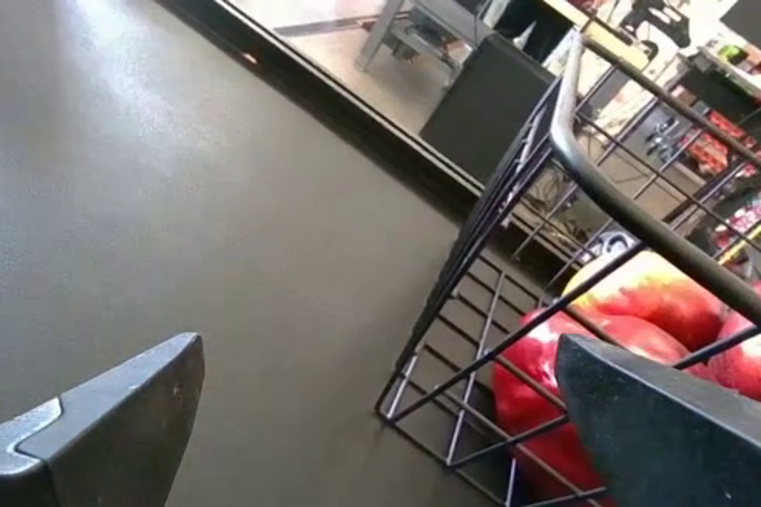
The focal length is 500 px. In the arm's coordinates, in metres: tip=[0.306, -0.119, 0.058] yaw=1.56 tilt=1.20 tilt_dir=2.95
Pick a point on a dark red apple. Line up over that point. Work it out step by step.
Dark red apple: at (760, 370)
Spot straight below the gripper: (276, 488)
Error right in the image ≈ 0.145 m
Error up in the image ≈ 0.037 m
Image right, in the arm's axes = (cos(yaw), sin(yaw)) = (cos(1.56), sin(1.56)) = (0.011, 1.000)
Image up, in the arm's axes = (-sin(yaw), cos(yaw)) = (-1.000, 0.011)
Move = error right * image right + error up * image up = 0.145 * (0.011, 1.000) + 0.037 * (-1.000, 0.011) = (-0.035, 0.145) m
Goal = tip + move = (0.306, -0.119) + (-0.035, 0.145) = (0.271, 0.026) m
Distance to move = sqrt((-0.035)^2 + 0.145^2) = 0.149 m
Lined up before moving (within 0.02 m)? 0.149 >= 0.02, so no
